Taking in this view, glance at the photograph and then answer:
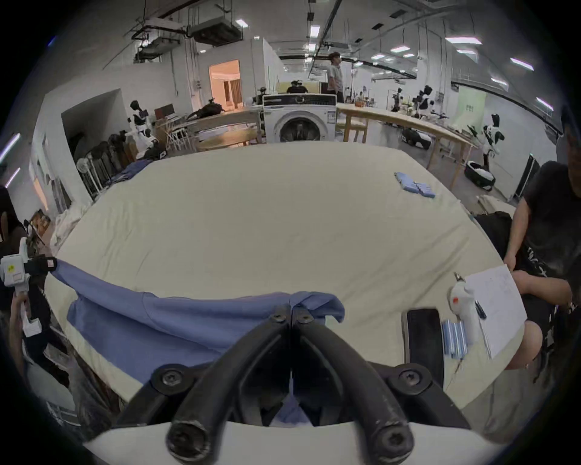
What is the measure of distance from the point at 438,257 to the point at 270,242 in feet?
1.293

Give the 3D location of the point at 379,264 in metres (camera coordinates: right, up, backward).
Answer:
(0.176, -0.063, -0.306)

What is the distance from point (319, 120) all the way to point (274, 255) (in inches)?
52.08

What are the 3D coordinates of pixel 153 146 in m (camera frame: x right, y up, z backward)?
(-2.911, 1.831, -2.576)

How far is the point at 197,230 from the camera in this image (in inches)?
15.21

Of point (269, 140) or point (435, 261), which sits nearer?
point (435, 261)

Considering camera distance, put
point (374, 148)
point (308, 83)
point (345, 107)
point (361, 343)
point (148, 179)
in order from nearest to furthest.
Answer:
point (361, 343) < point (148, 179) < point (374, 148) < point (345, 107) < point (308, 83)

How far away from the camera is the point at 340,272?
0.982 ft

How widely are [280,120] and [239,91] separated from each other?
5352 millimetres

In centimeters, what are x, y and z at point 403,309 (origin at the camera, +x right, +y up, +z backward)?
(19.6, -13.4, -23.7)

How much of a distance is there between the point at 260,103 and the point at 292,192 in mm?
2595

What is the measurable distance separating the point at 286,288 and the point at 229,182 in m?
0.439

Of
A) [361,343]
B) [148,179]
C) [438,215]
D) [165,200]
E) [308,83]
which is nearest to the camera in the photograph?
[361,343]

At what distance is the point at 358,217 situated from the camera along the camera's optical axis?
0.408 m

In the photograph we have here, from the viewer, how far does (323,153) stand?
0.743 meters

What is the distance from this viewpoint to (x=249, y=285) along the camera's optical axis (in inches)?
11.25

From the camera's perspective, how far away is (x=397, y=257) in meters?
0.315

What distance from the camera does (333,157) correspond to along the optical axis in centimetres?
69.7

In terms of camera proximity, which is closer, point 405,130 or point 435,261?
point 435,261

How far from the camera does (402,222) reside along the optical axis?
0.390m

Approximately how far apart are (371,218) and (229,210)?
371 mm

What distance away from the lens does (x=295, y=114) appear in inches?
46.22

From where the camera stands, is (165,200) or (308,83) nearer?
(165,200)
